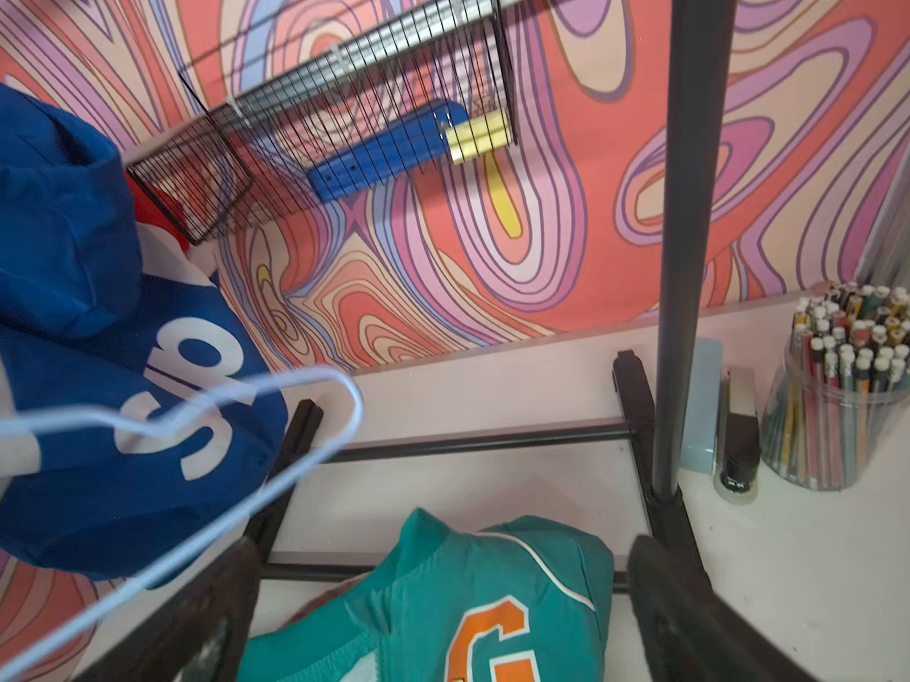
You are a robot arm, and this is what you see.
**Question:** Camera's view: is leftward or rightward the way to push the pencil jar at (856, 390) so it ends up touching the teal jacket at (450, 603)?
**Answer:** leftward

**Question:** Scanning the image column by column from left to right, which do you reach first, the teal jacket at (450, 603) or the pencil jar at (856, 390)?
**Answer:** the teal jacket

